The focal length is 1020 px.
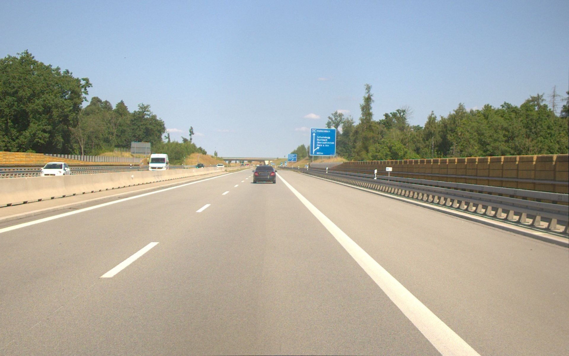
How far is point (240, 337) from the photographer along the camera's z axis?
889cm

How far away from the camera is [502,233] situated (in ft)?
73.7

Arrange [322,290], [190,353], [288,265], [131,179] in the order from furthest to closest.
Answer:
[131,179] → [288,265] → [322,290] → [190,353]

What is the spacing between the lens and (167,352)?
826 cm

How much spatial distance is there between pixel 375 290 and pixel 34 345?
16.5ft

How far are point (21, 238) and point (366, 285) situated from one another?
30.3 ft

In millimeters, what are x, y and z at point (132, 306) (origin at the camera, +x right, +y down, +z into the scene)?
(-1594, 1383, 10764)

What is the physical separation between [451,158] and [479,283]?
103 ft

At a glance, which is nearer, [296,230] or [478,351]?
[478,351]

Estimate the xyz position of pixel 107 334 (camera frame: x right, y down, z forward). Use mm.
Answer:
(-1543, 1398, 8952)

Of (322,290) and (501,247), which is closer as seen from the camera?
(322,290)

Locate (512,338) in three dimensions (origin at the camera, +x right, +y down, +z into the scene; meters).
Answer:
(2.04, 1.44, 9.00)

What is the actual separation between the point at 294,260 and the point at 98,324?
6.82 m

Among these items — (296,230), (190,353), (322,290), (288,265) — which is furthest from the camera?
(296,230)

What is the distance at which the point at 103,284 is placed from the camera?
12589mm

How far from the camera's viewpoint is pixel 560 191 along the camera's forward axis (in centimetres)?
2698

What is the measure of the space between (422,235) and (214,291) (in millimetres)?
10152

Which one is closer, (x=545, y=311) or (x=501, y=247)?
(x=545, y=311)

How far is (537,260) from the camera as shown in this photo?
1629 centimetres

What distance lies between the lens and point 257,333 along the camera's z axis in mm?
9099

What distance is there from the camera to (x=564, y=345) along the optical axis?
866 cm

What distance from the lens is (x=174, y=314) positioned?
10.2 m

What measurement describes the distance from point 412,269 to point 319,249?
11.8 feet
